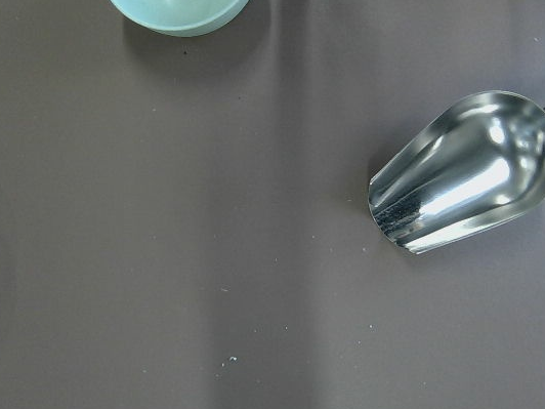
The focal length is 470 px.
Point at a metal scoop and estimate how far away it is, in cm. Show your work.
Location: (486, 161)
Endpoints: (479, 93), (528, 209)
Span in pixels = √((528 - 479)² + (209 - 93)²) = 126 px
Actual span ≈ 9.4 cm
Depth = focal length · actual span / span in pixels = 470 · 9.4 / 126 = 35.1 cm
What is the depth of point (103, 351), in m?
0.412
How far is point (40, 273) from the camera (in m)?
0.424
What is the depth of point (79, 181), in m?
0.427
